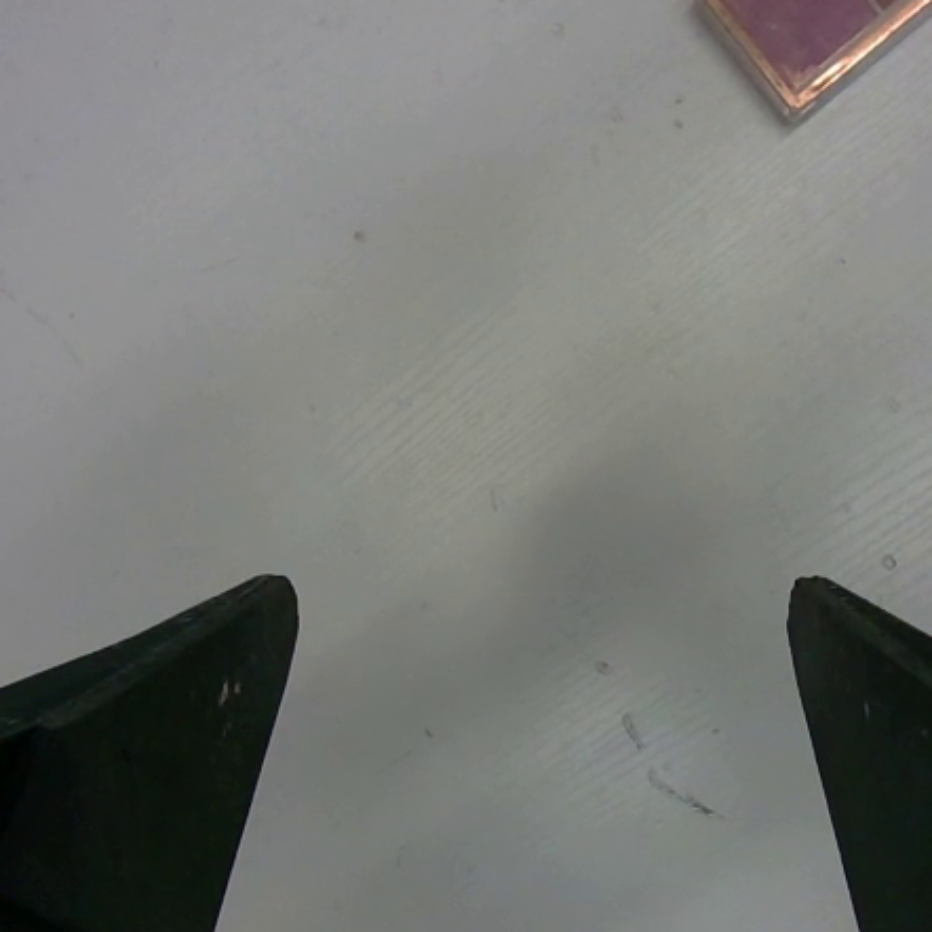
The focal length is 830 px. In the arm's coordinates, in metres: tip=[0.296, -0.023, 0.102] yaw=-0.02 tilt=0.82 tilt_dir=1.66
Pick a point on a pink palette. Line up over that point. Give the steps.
Pink palette: pixel (802, 41)
Where the gripper would land: (593, 536)
Error right in the image ≈ 0.059 m
Error up in the image ≈ 0.139 m
Image right, in the arm's axes = (cos(yaw), sin(yaw)) = (cos(-0.02), sin(-0.02)) = (1.000, -0.020)
Image up, in the arm's axes = (-sin(yaw), cos(yaw)) = (0.020, 1.000)
Move = error right × image right + error up × image up = 0.059 × (1.000, -0.020) + 0.139 × (0.020, 1.000) = (0.062, 0.138) m
Target = tip + move = (0.296, -0.023) + (0.062, 0.138) = (0.358, 0.115) m
Distance to move = √(0.062² + 0.138²) = 0.151 m
Lined up before the move (within 0.02 m)? 0.151 ≥ 0.02, so no
